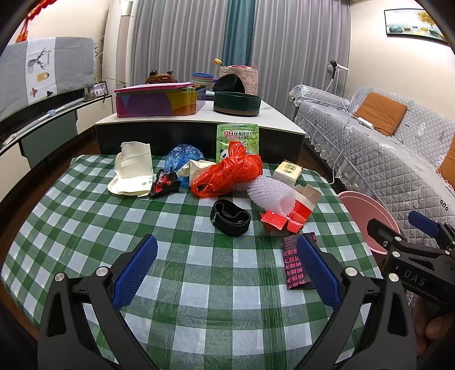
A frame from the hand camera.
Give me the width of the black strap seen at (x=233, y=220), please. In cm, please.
6.1 cm
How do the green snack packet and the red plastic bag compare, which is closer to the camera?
the red plastic bag
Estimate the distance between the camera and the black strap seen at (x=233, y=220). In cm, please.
25.6 cm
